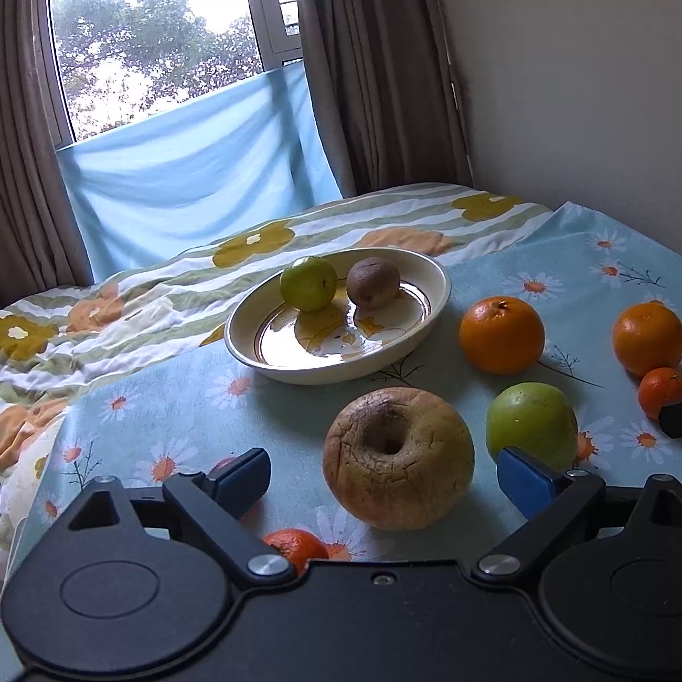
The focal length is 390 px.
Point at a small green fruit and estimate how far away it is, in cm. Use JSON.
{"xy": [308, 284], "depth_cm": 34.8}
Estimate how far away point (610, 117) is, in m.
0.728
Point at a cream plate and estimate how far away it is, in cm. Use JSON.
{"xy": [338, 370], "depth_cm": 26.5}
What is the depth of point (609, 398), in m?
0.236
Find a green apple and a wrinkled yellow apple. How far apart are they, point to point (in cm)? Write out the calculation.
Green apple: pixel (531, 425), depth ≈ 18.3 cm
Wrinkled yellow apple: pixel (398, 457), depth ≈ 16.6 cm
Offset across the image ≈ 6.7 cm
Depth offset = 18.3 - 16.6 = 1.7 cm
Distance = √(offset across the image² + depth offset²) = √(6.7² + 1.7²) = 6.9 cm
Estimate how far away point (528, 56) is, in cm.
85.3
